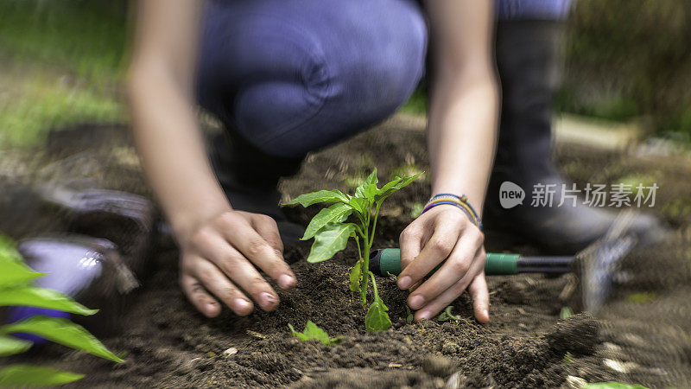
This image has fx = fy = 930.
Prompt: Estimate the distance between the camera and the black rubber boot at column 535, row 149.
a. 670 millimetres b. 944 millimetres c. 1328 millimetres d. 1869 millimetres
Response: c

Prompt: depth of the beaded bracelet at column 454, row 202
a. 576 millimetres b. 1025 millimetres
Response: b

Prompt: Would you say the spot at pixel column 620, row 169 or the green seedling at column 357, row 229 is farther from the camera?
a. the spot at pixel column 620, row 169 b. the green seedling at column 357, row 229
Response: a

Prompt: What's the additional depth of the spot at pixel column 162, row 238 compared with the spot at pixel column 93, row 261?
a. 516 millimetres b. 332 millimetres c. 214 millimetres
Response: c

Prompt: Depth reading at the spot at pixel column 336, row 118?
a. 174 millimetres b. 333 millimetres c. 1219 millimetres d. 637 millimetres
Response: c

